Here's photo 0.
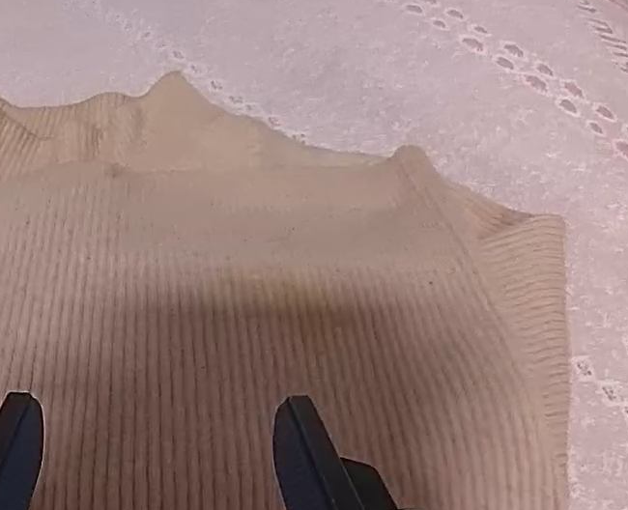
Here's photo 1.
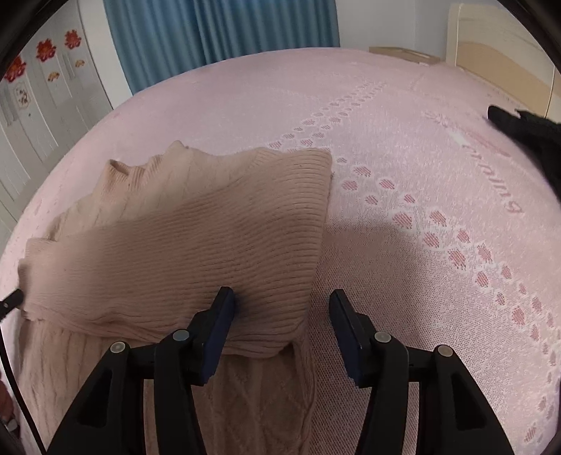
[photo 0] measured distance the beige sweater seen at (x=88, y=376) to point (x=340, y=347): 8 cm
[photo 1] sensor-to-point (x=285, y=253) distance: 12 cm
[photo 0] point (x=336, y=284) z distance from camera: 21 cm
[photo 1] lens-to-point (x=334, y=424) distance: 7 cm
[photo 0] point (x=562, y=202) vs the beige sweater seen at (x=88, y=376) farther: point (x=562, y=202)
